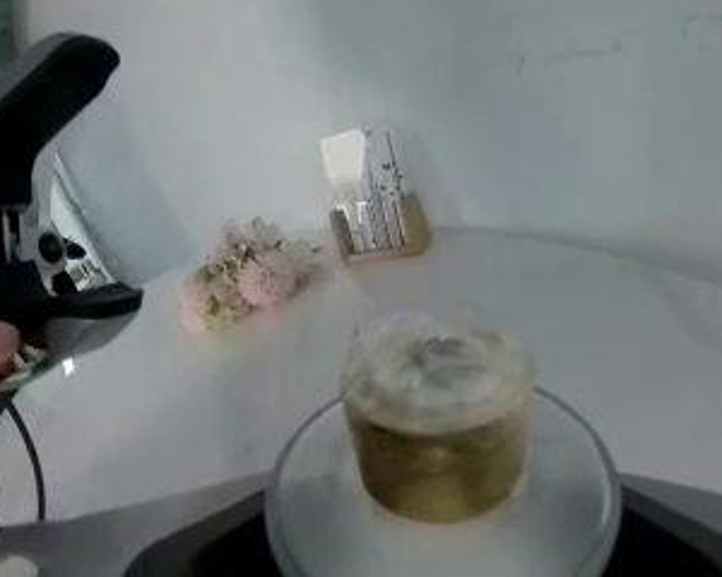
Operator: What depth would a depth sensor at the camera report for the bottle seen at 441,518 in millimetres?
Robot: Somewhere near 71 mm.
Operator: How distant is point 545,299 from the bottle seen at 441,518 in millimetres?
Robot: About 218 mm, straight-line.
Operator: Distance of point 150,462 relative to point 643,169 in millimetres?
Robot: That's roughly 461 mm.
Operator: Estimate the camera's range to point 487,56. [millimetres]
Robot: 272 mm, roughly.
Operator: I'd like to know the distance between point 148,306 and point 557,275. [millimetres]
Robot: Approximately 614 mm.
